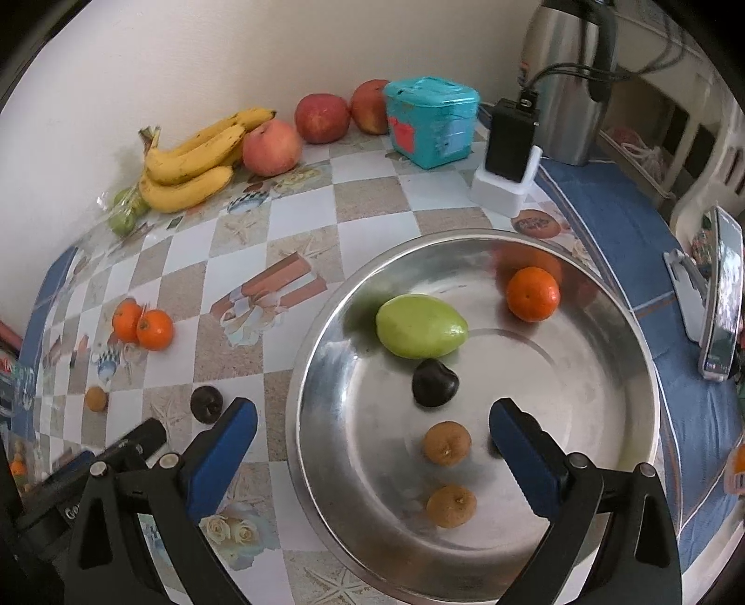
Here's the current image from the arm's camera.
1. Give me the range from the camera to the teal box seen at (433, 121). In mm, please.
214 mm.
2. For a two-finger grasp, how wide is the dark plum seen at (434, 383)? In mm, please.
27 mm.
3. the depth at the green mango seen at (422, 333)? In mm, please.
154 mm.
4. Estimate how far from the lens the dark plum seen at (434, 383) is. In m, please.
0.151 m.
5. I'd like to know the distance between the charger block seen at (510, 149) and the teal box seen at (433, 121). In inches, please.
3.1 in.
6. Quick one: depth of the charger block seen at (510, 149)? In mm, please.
181 mm.
